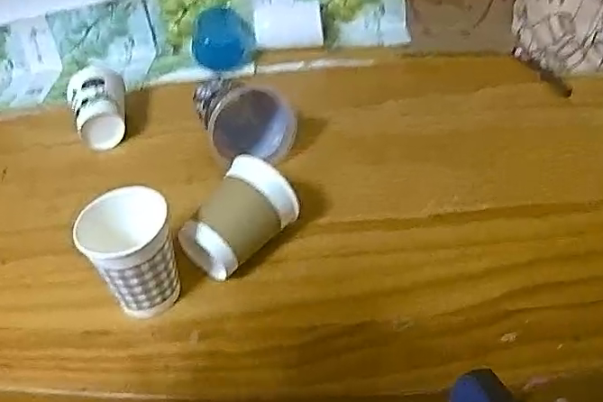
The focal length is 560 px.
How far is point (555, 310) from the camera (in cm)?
35.8
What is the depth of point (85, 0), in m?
0.74
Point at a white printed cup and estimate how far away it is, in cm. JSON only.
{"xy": [97, 107], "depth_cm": 59.5}
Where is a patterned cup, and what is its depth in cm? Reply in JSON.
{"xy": [246, 119], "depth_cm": 53.8}
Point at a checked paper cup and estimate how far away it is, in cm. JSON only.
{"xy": [132, 251], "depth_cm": 37.5}
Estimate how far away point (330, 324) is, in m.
0.40
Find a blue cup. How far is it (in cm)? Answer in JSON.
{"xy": [223, 41], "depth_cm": 68.2}
